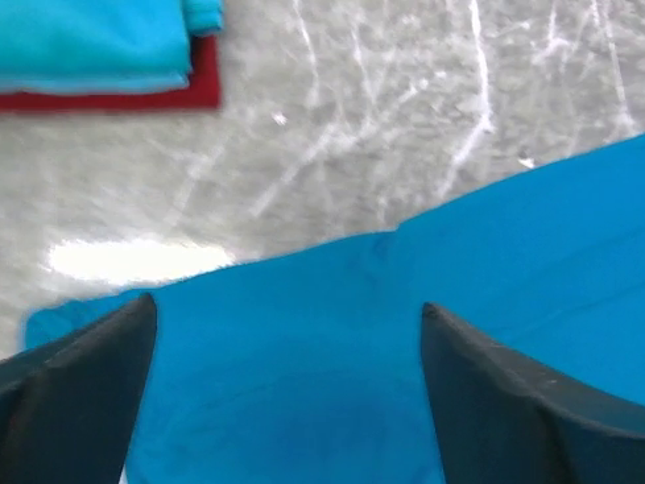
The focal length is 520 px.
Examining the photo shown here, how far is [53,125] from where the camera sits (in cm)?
31.3

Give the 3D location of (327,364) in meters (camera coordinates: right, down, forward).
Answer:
(0.003, 0.076, 0.318)

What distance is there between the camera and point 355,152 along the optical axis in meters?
0.346

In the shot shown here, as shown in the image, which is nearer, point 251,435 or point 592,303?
point 251,435

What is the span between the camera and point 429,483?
0.323m

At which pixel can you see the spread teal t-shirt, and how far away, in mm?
(520, 329), 347 mm

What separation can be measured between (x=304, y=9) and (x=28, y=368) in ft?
1.059

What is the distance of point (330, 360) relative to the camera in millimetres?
319

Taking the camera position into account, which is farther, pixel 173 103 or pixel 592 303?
pixel 592 303

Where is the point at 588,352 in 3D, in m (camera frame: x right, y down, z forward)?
(0.181, 0.076, 0.353)

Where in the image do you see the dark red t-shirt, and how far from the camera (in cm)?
[60,103], 30.1 cm

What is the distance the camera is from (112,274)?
0.308m

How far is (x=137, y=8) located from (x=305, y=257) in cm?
16.6

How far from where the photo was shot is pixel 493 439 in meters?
0.090

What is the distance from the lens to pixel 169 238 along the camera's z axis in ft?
1.039

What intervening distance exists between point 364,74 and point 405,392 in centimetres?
21.2

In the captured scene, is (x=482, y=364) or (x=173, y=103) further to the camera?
(x=173, y=103)

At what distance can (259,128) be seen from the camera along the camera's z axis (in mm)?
336

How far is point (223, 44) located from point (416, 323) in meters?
0.222
